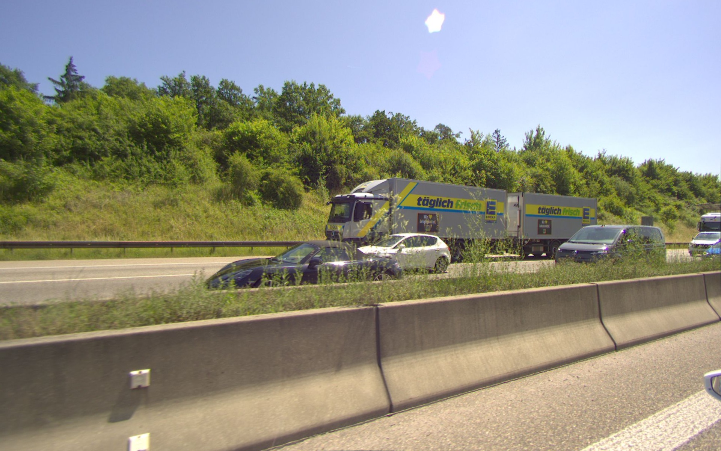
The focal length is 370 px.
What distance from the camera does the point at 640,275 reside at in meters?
5.63

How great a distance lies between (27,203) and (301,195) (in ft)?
52.6

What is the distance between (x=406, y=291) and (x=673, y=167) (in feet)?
324

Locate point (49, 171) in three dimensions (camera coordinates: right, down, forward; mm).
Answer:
(-17635, -3031, 20789)

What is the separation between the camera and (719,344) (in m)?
4.82

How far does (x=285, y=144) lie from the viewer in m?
31.7

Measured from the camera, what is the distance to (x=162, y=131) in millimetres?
26622

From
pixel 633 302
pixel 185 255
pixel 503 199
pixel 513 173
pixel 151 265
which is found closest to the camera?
pixel 633 302

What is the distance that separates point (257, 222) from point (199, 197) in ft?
15.6

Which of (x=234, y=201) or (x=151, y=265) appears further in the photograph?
(x=234, y=201)

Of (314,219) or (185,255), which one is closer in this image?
(185,255)

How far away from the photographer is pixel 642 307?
18.4 feet

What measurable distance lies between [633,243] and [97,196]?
25.8m

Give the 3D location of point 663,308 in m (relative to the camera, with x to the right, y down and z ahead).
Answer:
(4.71, 1.21, 5.81)

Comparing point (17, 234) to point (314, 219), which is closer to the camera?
point (17, 234)

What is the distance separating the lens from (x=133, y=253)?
17321mm

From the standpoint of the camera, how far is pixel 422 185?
17340 mm

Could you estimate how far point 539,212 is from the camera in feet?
71.8

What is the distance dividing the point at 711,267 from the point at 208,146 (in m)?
31.6

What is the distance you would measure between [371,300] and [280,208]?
24838mm

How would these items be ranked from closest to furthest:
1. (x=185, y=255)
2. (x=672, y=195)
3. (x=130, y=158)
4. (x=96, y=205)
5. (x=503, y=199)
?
(x=185, y=255) → (x=503, y=199) → (x=96, y=205) → (x=130, y=158) → (x=672, y=195)

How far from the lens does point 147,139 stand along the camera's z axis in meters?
26.5

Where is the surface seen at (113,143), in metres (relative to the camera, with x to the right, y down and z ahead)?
(-16.92, -5.52, 25.08)
